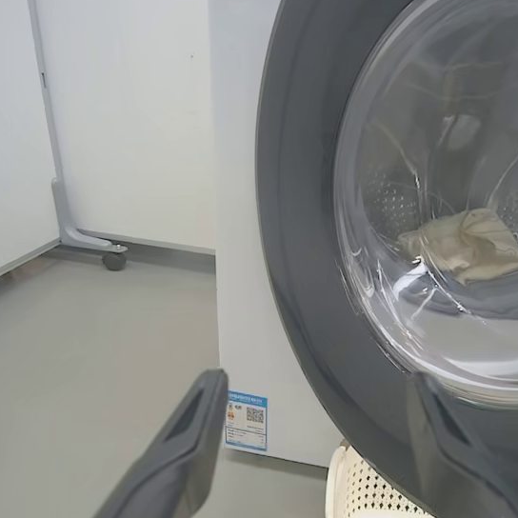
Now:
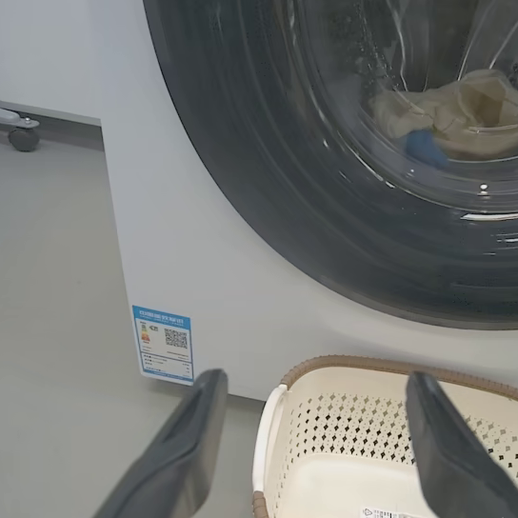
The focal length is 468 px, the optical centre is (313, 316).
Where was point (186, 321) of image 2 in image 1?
[263, 400]
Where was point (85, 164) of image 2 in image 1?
[165, 282]
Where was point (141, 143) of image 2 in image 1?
[240, 275]
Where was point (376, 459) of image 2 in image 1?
[419, 514]
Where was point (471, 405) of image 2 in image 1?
hidden
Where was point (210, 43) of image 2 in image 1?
[293, 217]
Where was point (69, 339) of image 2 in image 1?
[163, 421]
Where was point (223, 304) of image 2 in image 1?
[293, 386]
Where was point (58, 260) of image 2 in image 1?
[149, 358]
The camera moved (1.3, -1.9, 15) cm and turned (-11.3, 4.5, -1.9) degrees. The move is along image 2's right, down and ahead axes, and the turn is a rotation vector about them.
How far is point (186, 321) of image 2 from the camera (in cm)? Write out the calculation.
Match in image 1: (263, 400)
Lens distortion: small
With the camera's turn undone = (263, 400) rotated by (11.3, -4.5, 1.9) degrees = (225, 305)
Disparity in x = 225 - 186 = 39 px
Pixels from centre = 225 - 313 = -88 px
Depth = (focal length × move right - pixels from centre × move ahead) / disparity = (468 × 1.3 - (-88) × 15) / 39 = (608.4 - (-1320)) / 39 = 1928.4 / 39 = 49.4 cm
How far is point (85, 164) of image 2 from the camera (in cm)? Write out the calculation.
Match in image 1: (165, 282)
Lens distortion: small
With the camera's turn undone = (165, 282) rotated by (11.3, -4.5, 1.9) degrees = (120, 178)
Disparity in x = 120 - 85 = 35 px
Pixels from centre = 120 - 313 = -193 px
Depth = (focal length × move right - pixels from centre × move ahead) / disparity = (468 × 1.3 - (-193) × 15) / 35 = (608.4 - (-2895)) / 35 = 3503.4 / 35 = 100.1 cm
